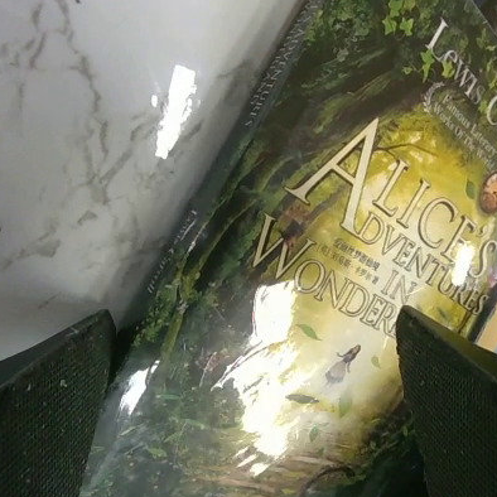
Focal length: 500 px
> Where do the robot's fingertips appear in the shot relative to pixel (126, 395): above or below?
Above.
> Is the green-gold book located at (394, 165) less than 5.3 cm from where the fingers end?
No.
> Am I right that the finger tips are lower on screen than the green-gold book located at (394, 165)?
Yes.
